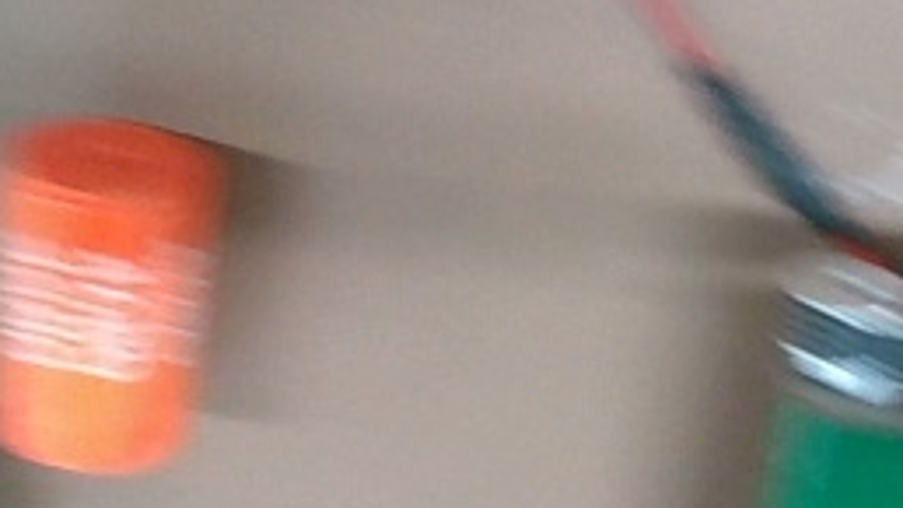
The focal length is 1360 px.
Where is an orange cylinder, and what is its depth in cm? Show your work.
Location: (103, 292)
Opposite edges: (108, 120), (108, 474)
Size in pixels = 474 − 120 = 354 px
Actual size ≈ 9.0 cm
Distance = focal length × actual size / size in pixels = 1360 × 9.0 / 354 = 34.6 cm
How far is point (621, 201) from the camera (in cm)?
35.2
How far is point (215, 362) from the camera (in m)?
0.381
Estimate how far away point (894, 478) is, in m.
0.308
